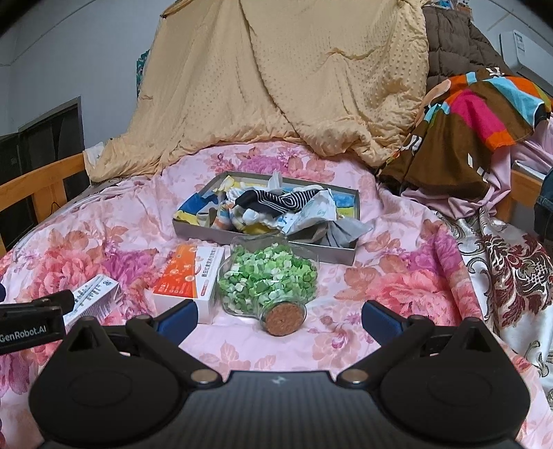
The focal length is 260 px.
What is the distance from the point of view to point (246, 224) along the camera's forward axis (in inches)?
16.47

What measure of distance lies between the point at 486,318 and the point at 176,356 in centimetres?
35.2

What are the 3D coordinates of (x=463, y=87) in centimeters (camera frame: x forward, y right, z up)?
(45.3, 48.2, 40.1)

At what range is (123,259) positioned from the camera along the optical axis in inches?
14.60

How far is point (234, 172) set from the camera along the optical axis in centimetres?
65.1

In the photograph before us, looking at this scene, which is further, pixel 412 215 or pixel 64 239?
pixel 412 215

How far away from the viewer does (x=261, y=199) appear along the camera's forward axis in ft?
1.47

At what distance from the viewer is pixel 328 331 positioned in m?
0.29

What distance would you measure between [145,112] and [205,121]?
0.40m

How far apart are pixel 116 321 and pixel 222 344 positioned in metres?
0.14

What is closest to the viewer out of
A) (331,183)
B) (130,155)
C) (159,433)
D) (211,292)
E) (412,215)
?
(159,433)

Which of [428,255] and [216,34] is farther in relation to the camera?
[216,34]

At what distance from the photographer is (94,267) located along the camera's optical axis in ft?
1.10

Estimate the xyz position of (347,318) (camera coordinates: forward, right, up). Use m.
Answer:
(0.290, 0.081, -0.095)

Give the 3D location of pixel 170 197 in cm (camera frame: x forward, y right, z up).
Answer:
(60.0, -27.5, 10.8)

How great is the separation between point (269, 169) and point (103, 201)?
42.5 centimetres

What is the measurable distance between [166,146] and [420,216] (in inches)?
30.22

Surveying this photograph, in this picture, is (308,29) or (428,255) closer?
(428,255)

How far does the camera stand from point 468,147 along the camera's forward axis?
15.36 inches

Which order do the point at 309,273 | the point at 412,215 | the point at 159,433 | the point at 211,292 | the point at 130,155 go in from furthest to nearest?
1. the point at 130,155
2. the point at 412,215
3. the point at 309,273
4. the point at 211,292
5. the point at 159,433

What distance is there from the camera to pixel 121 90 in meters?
1.03

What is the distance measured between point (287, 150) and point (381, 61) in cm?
46.3

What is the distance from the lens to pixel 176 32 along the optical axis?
84.5 cm
